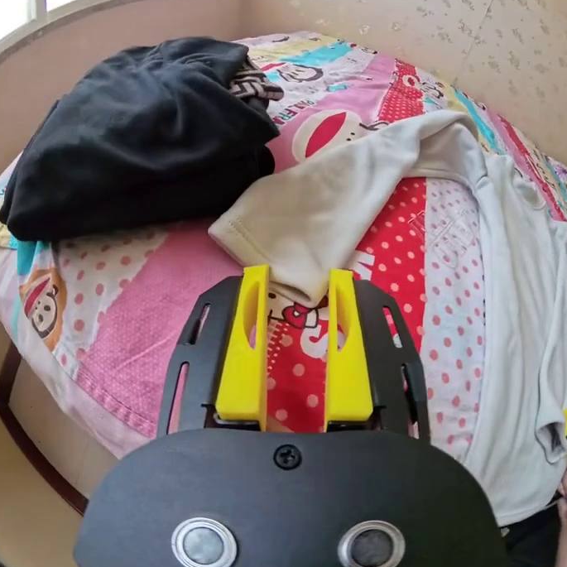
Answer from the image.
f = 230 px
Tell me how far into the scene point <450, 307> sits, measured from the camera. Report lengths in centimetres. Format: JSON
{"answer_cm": 18.9}

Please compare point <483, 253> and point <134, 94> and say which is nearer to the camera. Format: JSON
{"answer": "point <134, 94>"}

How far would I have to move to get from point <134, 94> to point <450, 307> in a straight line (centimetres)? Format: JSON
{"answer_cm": 37.5}

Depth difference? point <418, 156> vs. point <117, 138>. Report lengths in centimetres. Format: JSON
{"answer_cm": 12.6}

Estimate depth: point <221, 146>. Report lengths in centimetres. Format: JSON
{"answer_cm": 16.0}

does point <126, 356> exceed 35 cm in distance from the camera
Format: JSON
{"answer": false}

